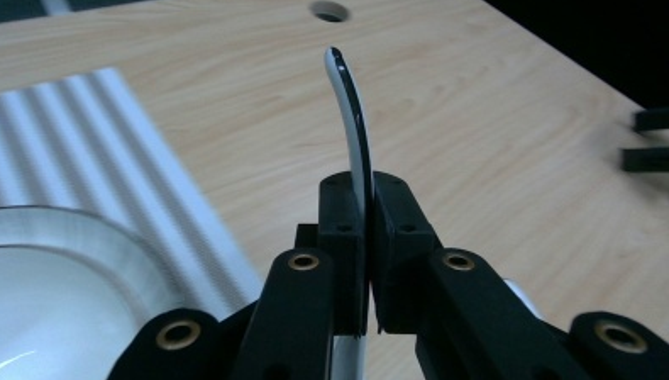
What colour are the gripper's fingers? The gripper's fingers are black.
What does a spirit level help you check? Whether a surface is level
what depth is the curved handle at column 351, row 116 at approximately 10cm
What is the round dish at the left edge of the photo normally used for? Serving or holding food
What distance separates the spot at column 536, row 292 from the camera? approximately 27cm
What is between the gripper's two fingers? A thin, shiny, curved object is held between the gripper's two fingers.
